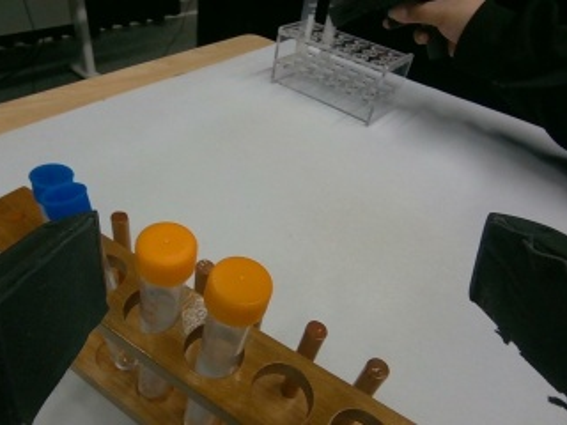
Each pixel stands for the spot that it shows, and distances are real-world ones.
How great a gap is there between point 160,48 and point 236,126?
199.4 cm

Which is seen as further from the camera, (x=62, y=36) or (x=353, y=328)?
(x=62, y=36)

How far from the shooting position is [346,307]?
0.276 metres

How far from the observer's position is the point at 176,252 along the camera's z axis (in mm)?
127

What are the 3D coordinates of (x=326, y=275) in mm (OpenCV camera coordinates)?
(32, 48, 295)

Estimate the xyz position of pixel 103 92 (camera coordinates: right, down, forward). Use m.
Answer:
(-0.236, -0.157, 0.485)

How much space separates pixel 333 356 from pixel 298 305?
4.2 cm

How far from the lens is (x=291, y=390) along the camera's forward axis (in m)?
0.152

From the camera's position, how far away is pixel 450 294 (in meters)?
0.302

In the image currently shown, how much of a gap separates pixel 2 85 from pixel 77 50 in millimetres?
494

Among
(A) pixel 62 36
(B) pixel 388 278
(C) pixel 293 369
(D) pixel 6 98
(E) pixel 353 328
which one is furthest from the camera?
(A) pixel 62 36

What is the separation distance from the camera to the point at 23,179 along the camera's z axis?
12.41 inches

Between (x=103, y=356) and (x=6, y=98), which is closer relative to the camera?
(x=103, y=356)

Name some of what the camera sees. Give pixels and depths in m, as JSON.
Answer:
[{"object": "wooden rack", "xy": [302, 379], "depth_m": 0.145}]

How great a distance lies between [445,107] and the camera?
0.567 m

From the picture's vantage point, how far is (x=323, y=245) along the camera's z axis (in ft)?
1.045

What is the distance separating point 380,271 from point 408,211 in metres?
0.089

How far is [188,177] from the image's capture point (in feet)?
1.163
